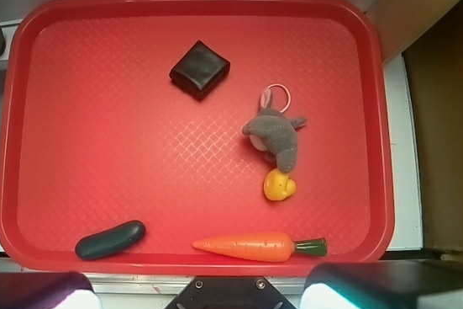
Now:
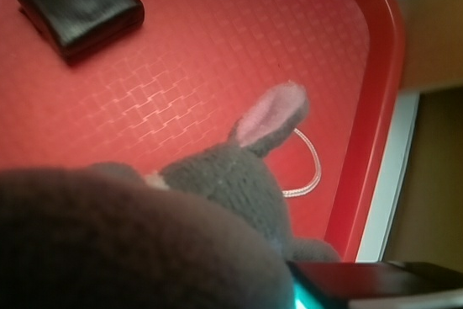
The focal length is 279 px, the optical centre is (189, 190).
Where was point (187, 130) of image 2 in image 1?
hidden
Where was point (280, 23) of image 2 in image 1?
[299, 50]
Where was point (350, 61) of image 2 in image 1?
[347, 55]
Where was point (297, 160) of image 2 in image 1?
[332, 117]
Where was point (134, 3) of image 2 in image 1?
[226, 63]
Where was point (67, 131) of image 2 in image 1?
[205, 132]
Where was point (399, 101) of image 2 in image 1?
[386, 67]
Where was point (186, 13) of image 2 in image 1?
[248, 61]
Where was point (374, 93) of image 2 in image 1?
[367, 68]
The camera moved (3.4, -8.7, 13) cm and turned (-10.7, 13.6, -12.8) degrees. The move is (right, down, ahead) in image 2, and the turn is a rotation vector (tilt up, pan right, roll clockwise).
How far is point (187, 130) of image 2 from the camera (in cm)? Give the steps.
In image 1: hidden, so can't triangulate
Depth ≈ 16.2 cm
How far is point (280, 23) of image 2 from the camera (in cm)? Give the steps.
In image 1: (299, 50)
Lens distortion: too large to triangulate
Depth ≈ 16.5 cm
